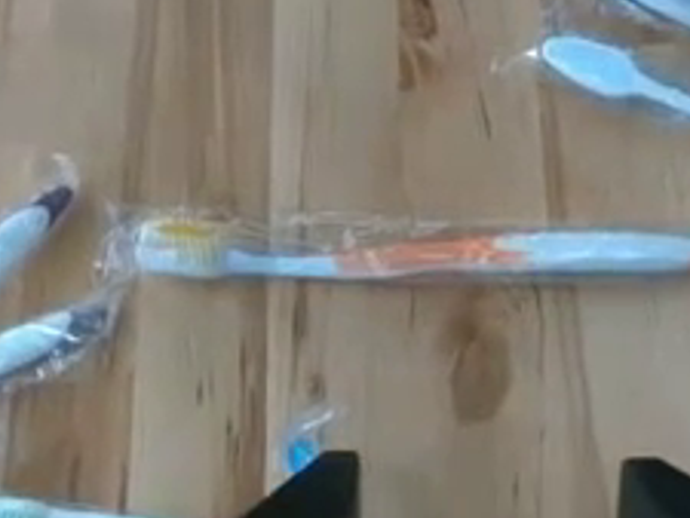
Using depth, how far is the point at x=489, y=317 from the point at x=624, y=354?
41 millimetres
What's the z-distance of the point at x=231, y=72 from the camera?
354 millimetres
Checking: how far is the point at x=170, y=378 from my camera right now?
314 millimetres
Of the two, the point at x=624, y=354 and the point at x=317, y=513, which is closest to the camera?
the point at x=317, y=513
What distance is there between the point at x=317, y=513 and the point at x=513, y=445?
197 millimetres
How far from the point at x=170, y=378 is the point at x=231, y=72?
111 millimetres
